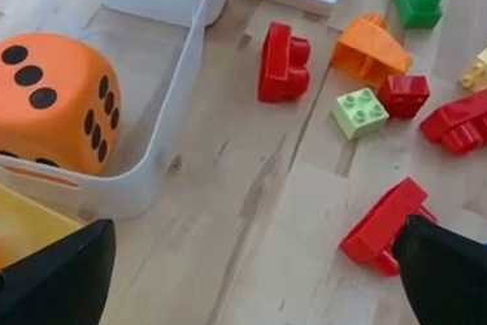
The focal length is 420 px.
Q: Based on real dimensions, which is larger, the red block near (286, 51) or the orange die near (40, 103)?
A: orange die
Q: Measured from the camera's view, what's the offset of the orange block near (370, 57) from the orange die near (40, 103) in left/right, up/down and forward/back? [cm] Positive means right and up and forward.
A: [23.7, 5.2, 9.8]
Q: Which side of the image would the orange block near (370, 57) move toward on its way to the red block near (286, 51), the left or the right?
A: left
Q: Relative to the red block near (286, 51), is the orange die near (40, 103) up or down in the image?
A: down
